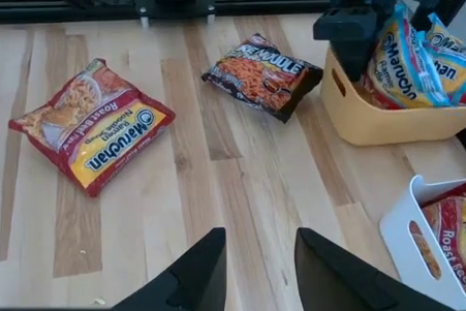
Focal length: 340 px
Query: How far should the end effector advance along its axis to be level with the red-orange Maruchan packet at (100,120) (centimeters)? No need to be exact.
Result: 29 cm
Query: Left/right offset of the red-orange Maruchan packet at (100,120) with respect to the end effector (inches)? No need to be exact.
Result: 6 in left
